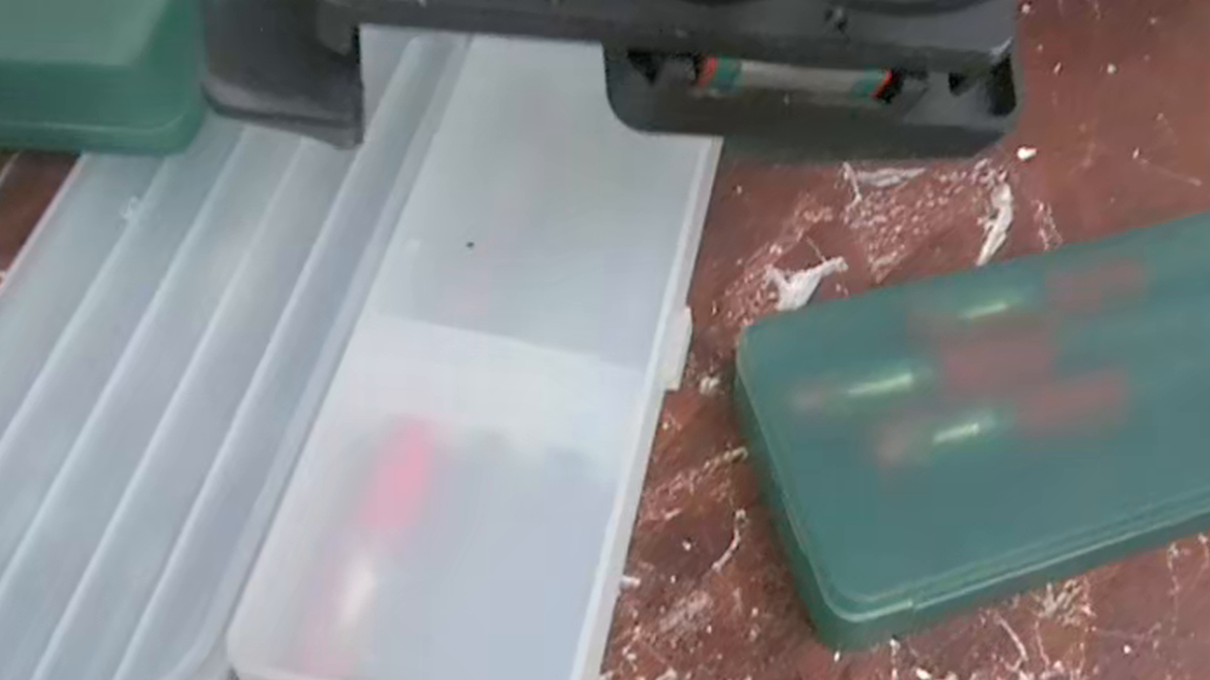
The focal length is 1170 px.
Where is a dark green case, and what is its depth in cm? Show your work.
Pixel: (1003, 423)
Opposite edges: (1092, 242), (1191, 532)
Apparent size = √((1191 − 1092)² + (532 − 242)²) = 306 px
Physical size ≈ 7.1 cm
Depth = focal length × physical size ÷ apparent size = 1170 × 7.1 ÷ 306 = 27.1 cm
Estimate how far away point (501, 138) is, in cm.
29.5
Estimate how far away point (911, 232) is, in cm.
32.5
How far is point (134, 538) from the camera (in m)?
0.25
